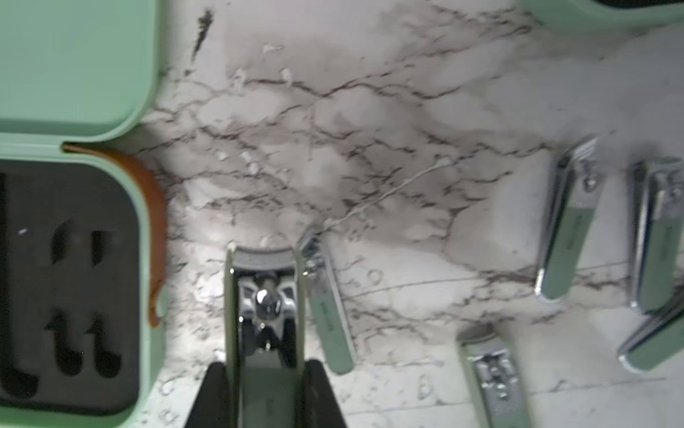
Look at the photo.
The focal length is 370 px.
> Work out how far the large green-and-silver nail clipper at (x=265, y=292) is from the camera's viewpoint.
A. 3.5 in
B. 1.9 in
A. 3.5 in
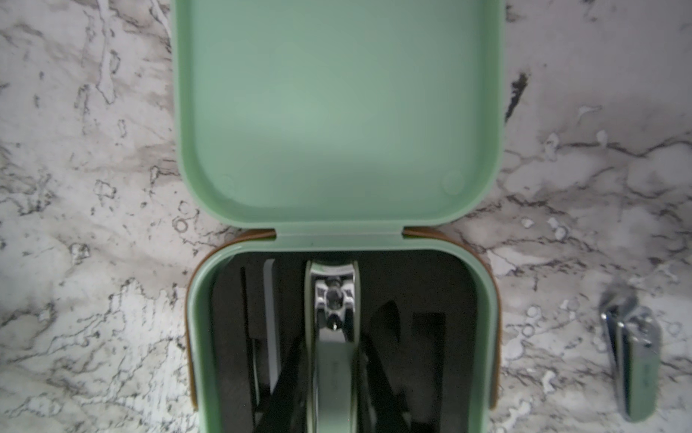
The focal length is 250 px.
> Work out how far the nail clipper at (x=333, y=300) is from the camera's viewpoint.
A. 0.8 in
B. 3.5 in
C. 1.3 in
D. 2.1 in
B. 3.5 in
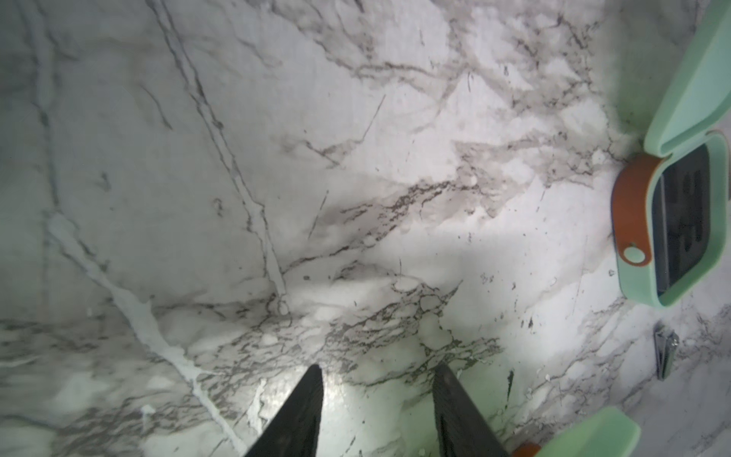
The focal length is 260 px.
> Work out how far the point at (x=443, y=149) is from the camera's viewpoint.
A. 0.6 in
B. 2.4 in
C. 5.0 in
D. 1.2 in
C. 5.0 in
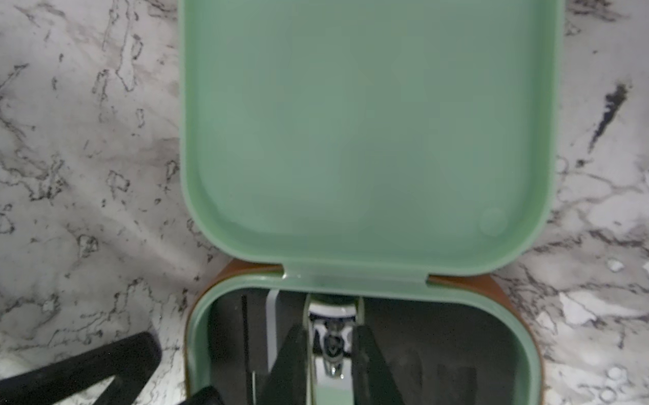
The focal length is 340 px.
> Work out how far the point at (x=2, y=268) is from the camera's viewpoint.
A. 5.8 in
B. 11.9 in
A. 5.8 in
